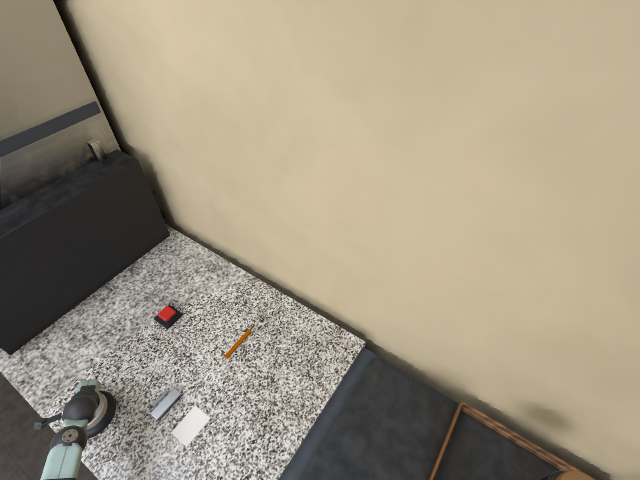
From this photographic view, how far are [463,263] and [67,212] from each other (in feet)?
3.812

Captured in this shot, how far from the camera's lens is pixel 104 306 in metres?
1.303

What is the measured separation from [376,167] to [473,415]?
2.589 feet

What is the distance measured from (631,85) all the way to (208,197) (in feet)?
3.774

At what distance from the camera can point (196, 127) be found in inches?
42.35

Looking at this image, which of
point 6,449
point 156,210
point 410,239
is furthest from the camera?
point 6,449

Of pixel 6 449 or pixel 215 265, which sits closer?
pixel 215 265

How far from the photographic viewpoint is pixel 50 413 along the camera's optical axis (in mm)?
1055

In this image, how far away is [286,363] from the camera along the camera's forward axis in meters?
1.162

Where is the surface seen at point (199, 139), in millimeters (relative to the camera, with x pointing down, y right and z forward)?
(-304, -365, 1105)

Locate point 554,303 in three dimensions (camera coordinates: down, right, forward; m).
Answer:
(0.129, 0.476, 0.740)

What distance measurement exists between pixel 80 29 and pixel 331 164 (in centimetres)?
91.7

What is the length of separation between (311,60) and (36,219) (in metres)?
0.935

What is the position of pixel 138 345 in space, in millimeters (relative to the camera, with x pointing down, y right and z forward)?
(347, -597, 1201)

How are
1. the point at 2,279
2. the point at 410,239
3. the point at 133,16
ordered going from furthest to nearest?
the point at 2,279, the point at 133,16, the point at 410,239

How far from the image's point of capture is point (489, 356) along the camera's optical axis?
957 millimetres

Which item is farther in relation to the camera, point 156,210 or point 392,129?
point 156,210

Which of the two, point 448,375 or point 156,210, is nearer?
point 448,375

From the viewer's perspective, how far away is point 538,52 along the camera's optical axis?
0.503 meters

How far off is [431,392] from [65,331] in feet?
3.992

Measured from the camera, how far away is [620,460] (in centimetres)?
91.6

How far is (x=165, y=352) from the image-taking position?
46.66 inches

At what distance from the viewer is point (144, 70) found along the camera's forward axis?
1.049 meters
